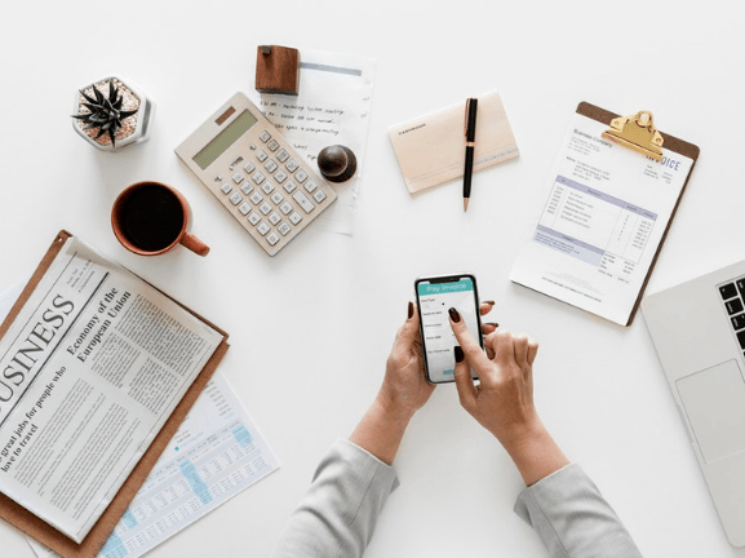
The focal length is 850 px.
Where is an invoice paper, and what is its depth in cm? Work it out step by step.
Location: (599, 222)
Edges: (568, 302), (628, 150)
Size in pixels = sqrt((628 - 568)^2 + (302 - 150)^2) = 163 px
Physical size: about 19.4 cm
Depth = focal length * physical size / size in pixels = 850 * 19.4 / 163 = 101.2 cm
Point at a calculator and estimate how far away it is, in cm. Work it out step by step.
Location: (256, 173)
Edges: (207, 120), (305, 226)
Size in pixels = sqrt((305 - 207)^2 + (226 - 120)^2) = 144 px
Physical size: about 16.9 cm
Depth = focal length * physical size / size in pixels = 850 * 16.9 / 144 = 99.8 cm
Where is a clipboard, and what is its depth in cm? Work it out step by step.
Location: (590, 252)
Edges: (564, 301), (650, 115)
Size in pixels = sqrt((650 - 564)^2 + (301 - 115)^2) = 205 px
Physical size: about 24.3 cm
Depth = focal length * physical size / size in pixels = 850 * 24.3 / 205 = 100.8 cm
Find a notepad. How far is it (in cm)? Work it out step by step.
Location: (447, 142)
Edges: (398, 159), (509, 124)
Size in pixels = sqrt((509 - 398)^2 + (159 - 124)^2) = 116 px
Physical size: about 13.7 cm
Depth = focal length * physical size / size in pixels = 850 * 13.7 / 116 = 100.4 cm
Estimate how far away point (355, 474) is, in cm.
96.3
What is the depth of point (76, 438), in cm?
100.4
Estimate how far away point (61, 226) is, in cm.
101.0
